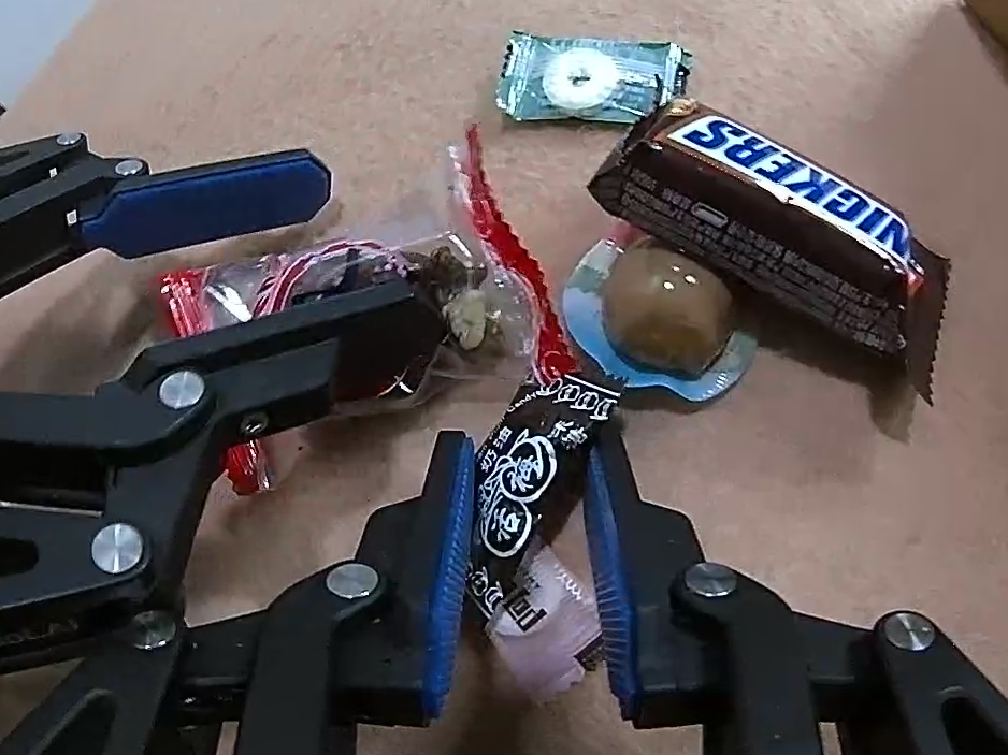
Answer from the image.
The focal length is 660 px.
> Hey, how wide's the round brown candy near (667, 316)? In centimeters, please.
Approximately 2.6 centimeters.
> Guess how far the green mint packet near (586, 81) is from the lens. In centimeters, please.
15.4 centimeters or so.
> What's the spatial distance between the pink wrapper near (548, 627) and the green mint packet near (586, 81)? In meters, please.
Close to 0.120 meters.
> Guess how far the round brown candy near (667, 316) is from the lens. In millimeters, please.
Looks like 118 millimeters.
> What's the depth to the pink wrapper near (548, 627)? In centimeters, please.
It's 10.8 centimeters away.
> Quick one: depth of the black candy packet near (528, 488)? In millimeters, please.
112 millimeters, roughly.
